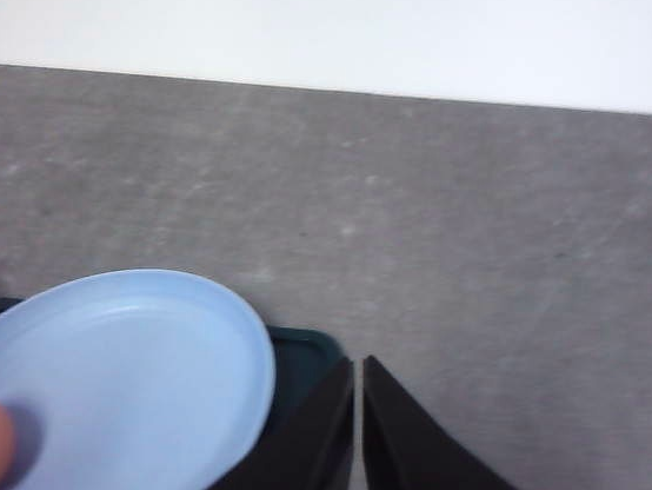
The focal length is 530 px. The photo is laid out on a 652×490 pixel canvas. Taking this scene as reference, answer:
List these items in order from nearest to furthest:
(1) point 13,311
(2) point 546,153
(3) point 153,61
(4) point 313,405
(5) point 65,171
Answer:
(4) point 313,405, (1) point 13,311, (5) point 65,171, (2) point 546,153, (3) point 153,61

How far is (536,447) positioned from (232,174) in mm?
371

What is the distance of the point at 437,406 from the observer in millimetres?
347

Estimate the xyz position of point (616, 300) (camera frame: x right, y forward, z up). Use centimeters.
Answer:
(23.5, 42.0, -4.5)

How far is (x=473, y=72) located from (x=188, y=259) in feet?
1.42

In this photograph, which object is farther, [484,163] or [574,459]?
[484,163]

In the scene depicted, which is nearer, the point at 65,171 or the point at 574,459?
the point at 574,459

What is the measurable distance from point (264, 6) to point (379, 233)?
13.47 inches

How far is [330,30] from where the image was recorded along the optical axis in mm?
651

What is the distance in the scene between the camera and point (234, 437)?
31.2 centimetres

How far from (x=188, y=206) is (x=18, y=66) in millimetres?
408

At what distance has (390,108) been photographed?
0.66 m

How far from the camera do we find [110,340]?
14.64 inches

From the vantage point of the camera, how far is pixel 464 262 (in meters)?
0.45

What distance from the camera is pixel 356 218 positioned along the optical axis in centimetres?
49.7

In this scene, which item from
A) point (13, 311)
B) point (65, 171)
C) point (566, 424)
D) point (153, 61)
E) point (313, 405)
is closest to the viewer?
point (313, 405)

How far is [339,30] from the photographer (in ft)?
2.13

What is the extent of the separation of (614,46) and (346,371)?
66.3cm

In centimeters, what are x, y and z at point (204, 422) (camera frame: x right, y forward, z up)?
(-7.4, 33.0, -10.8)

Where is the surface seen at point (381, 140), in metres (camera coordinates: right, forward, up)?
(0.064, 0.605, 0.119)

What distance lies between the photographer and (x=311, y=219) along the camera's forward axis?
494mm

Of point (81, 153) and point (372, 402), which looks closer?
point (372, 402)

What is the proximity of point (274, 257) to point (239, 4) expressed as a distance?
14.17 inches
